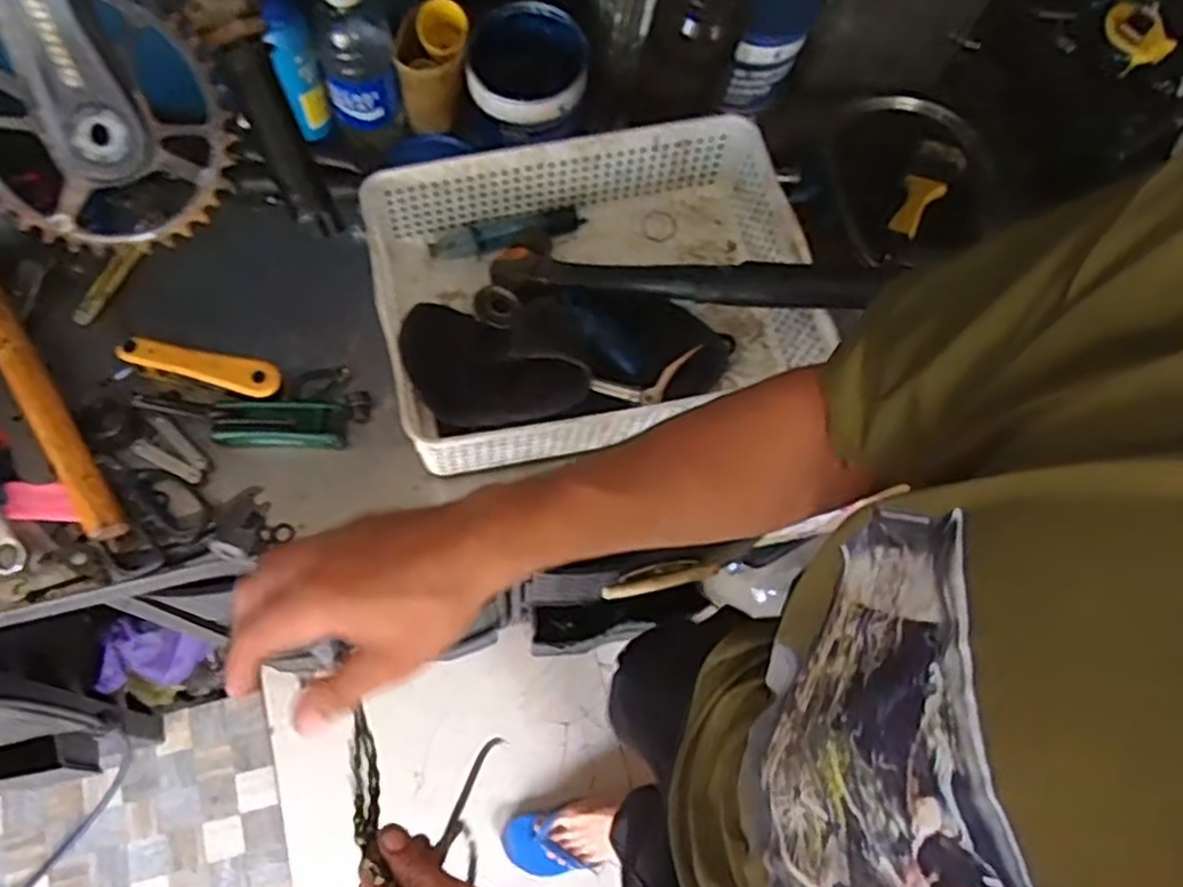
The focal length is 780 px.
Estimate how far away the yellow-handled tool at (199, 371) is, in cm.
63.9
